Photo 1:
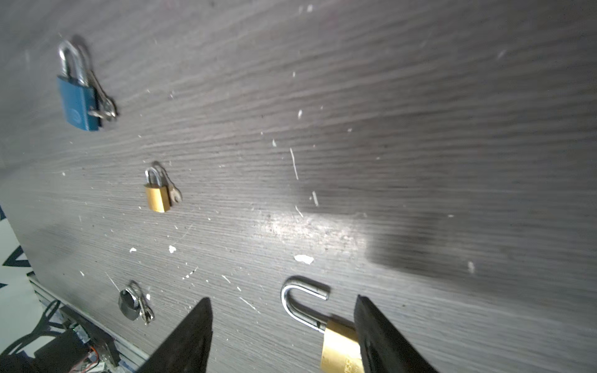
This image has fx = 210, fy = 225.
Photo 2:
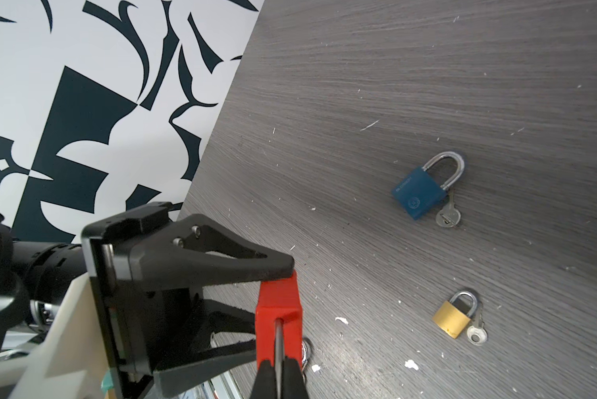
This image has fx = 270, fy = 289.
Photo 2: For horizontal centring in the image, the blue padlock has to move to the left.
